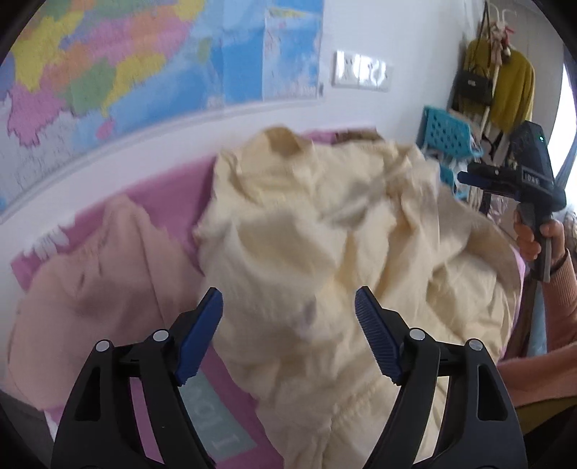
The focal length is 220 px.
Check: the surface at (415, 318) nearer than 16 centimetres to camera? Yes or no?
no
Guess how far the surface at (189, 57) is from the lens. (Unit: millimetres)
225 millimetres
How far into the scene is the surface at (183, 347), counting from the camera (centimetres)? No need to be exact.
7 centimetres
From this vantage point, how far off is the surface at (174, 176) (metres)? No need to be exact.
0.33 metres
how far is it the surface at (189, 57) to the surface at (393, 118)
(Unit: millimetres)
619 millimetres
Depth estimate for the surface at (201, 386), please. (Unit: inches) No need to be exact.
7 inches
